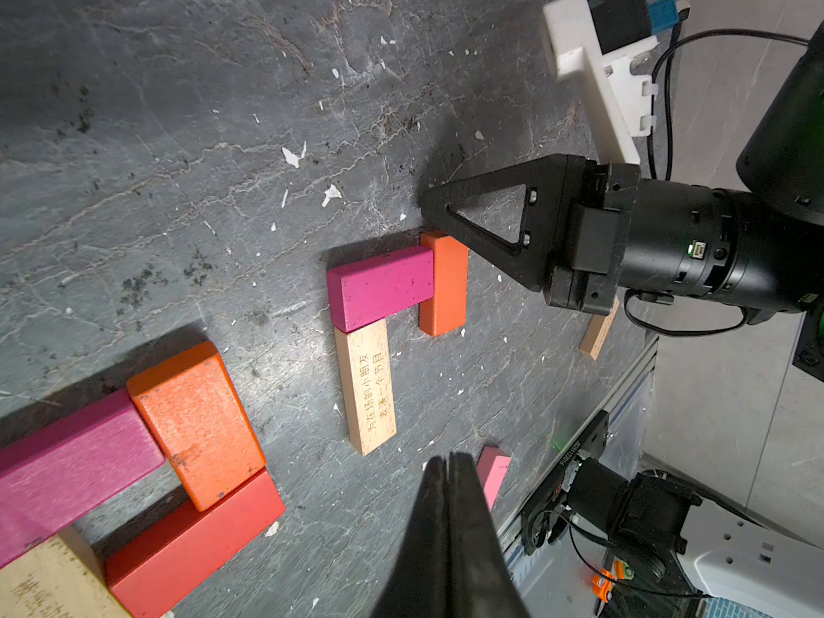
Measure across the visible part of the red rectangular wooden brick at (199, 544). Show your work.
Real size ≈ 3.1 cm
Opposite edges: (173, 511), (218, 568)
Size in the image = sqrt((218 - 173)^2 + (568 - 511)^2) = 73 px
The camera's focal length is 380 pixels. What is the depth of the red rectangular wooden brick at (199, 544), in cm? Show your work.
Distance = focal length * real size / size in the image = 380 * 3.1 / 73 = 16.1 cm
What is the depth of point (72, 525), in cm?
13.7
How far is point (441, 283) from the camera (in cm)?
22.9
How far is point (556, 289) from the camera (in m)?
0.177
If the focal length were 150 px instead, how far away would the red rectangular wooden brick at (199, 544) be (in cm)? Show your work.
Distance = focal length * real size / size in the image = 150 * 3.1 / 73 = 6.4 cm
